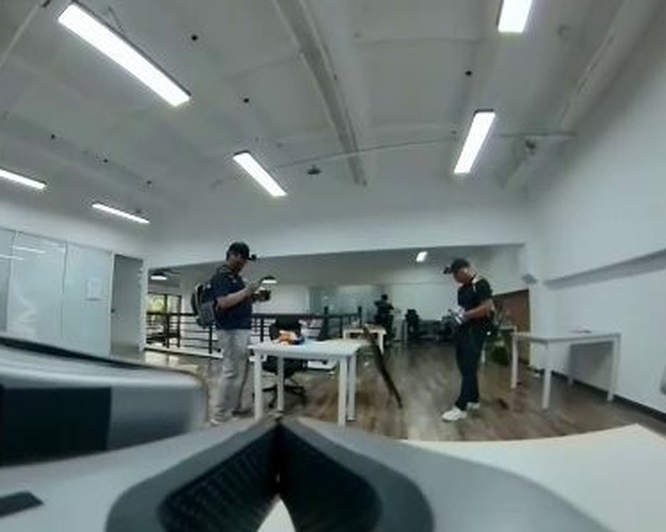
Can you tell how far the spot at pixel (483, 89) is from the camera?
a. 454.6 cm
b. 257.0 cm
b
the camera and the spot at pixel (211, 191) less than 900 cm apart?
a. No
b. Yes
b
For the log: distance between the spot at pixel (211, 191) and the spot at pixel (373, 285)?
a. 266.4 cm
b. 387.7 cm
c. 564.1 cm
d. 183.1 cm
b
